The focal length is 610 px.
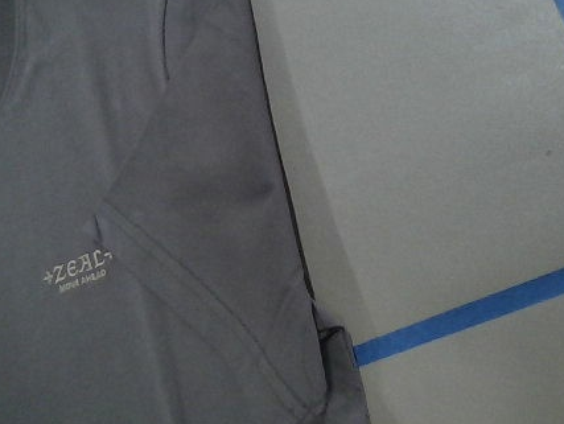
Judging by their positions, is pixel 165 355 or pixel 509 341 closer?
pixel 509 341

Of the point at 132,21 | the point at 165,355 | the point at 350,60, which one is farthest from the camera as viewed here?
the point at 132,21

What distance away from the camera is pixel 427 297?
271 mm

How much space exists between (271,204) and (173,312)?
8.1 cm

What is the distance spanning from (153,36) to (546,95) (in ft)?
0.712

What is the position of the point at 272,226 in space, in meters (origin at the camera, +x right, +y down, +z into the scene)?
(-0.004, 0.007, 0.303)

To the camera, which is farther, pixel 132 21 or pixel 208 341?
pixel 132 21

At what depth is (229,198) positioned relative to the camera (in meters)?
0.319

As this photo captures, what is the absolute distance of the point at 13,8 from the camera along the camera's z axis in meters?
0.407

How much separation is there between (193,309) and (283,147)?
9.7 cm

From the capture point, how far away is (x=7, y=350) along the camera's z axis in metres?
0.381

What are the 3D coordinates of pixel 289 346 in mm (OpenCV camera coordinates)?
(4, 62, 284)

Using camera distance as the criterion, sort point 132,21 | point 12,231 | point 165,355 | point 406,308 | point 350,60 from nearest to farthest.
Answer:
point 406,308
point 350,60
point 165,355
point 132,21
point 12,231

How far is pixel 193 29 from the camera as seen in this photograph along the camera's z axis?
34.0 cm

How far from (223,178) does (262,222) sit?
0.034 m

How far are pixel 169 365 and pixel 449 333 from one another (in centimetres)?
14.9

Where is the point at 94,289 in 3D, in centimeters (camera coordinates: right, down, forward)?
(-10.6, 4.4, 35.6)

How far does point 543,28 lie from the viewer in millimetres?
259

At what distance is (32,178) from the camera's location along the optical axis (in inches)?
15.19

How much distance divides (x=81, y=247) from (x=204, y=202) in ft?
0.286

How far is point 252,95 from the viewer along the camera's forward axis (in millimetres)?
318

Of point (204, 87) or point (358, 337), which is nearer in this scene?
point (358, 337)

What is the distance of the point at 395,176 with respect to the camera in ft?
0.929
